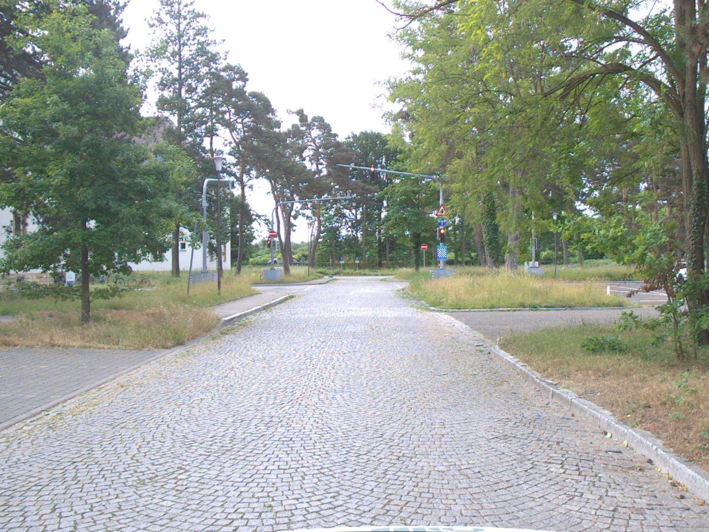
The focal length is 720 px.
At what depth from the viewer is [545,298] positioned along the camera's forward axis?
2461 cm

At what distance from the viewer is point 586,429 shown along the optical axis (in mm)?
6893

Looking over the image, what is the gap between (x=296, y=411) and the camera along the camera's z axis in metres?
7.66

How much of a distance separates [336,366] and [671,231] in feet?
17.1

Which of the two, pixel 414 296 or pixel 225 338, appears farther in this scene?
pixel 414 296

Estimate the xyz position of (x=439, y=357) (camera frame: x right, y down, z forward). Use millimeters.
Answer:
(1436, 1476, 12000)

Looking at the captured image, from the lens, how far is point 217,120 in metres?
58.2

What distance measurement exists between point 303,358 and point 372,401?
3849mm

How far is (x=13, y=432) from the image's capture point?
757 cm

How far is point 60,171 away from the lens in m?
15.8

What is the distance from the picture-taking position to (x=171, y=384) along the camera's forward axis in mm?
9735

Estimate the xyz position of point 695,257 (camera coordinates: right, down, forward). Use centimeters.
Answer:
(538, -13, 1106)

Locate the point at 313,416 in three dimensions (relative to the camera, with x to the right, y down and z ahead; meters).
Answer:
(-0.41, 1.47, 7.36)

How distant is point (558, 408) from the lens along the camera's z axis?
8.08 meters

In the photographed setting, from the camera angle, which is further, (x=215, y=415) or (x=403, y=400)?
(x=403, y=400)

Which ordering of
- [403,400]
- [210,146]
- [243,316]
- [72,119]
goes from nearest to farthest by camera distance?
[403,400] → [72,119] → [243,316] → [210,146]

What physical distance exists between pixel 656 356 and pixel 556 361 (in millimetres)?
1329

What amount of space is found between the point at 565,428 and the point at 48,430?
515 centimetres

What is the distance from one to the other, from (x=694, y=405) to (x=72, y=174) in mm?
13693

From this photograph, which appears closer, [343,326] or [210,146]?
[343,326]

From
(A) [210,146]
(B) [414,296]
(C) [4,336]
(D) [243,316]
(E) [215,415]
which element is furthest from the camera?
(A) [210,146]

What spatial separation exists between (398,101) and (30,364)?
7681 millimetres

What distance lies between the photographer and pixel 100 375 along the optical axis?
1128 cm
